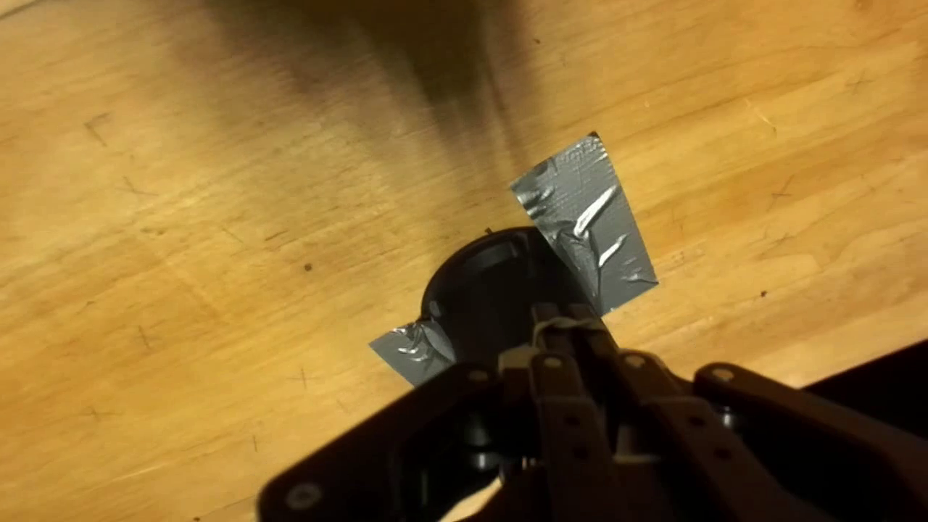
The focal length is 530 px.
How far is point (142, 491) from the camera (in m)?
0.349
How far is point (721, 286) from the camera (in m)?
0.343
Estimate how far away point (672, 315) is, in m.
0.350
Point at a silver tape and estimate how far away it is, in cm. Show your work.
Location: (568, 193)
Edge pixels: (555, 249), (629, 206)
Span in pixels = sqrt((629 - 555)**2 + (249 - 206)**2) = 86 px
True span ~ 4.5 cm
Depth = focal length * true span / span in pixels = 530 * 4.5 / 86 = 27.7 cm
